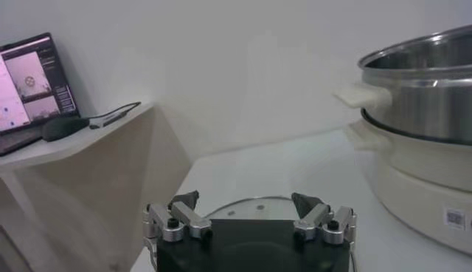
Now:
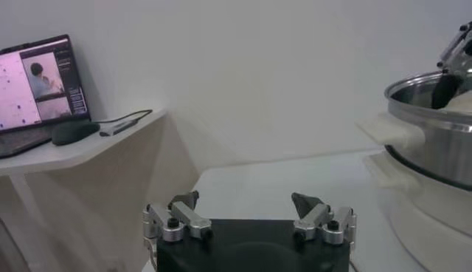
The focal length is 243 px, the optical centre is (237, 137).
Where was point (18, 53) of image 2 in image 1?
[0, 55]
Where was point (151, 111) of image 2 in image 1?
[139, 103]
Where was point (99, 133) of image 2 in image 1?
[89, 126]
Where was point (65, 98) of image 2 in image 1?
[52, 97]
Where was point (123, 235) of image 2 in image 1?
[122, 229]
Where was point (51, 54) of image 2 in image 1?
[34, 53]
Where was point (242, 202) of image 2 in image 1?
[234, 184]
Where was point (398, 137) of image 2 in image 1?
[368, 99]
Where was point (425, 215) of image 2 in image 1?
[399, 172]
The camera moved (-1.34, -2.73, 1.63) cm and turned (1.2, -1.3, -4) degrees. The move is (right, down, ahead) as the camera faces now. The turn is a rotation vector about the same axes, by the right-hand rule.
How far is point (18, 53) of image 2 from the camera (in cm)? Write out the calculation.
Same point in image 1: (0, 55)
Lens distortion: small
With the camera's turn undone = (0, 55) rotated by (-1.2, 1.3, 4) degrees = (18, 47)
Parallax in y = 47 − 53 = -6 px, too small to triangulate
Depth ≈ 75.6 cm
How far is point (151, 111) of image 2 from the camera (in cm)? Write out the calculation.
Same point in image 1: (139, 103)
Lens distortion: small
With the camera's turn undone = (139, 103) rotated by (-1.2, 1.3, 4) degrees = (148, 102)
Parallax in y = 102 − 111 = -9 px, too small to triangulate
Depth ≈ 70.5 cm
